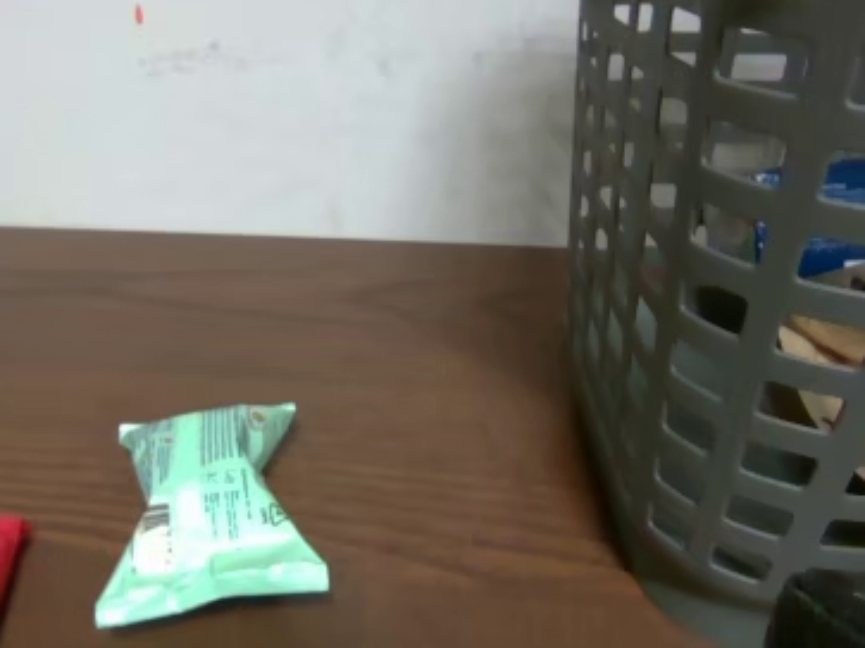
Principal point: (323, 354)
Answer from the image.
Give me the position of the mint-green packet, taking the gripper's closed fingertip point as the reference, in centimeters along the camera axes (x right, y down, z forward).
-4.0, 4.0, 20.2
